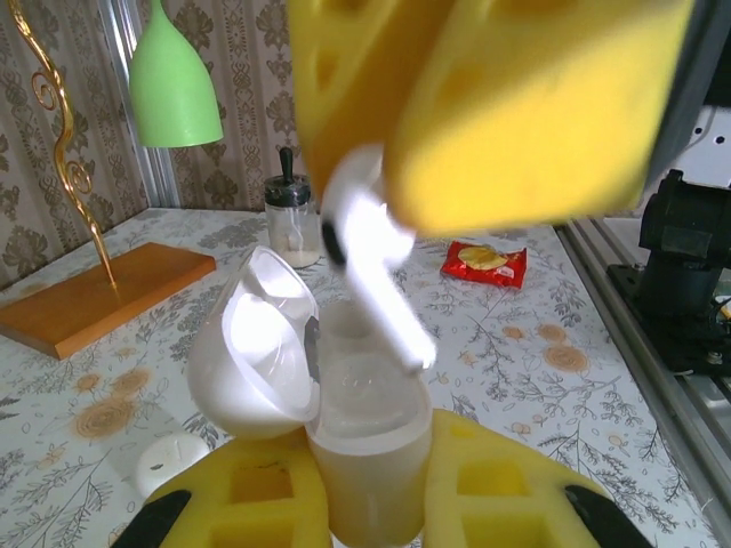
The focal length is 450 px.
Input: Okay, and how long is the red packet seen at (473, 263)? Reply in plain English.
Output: It's about 9.6cm long.
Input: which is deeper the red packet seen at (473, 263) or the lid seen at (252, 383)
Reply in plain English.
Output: My answer is the red packet.
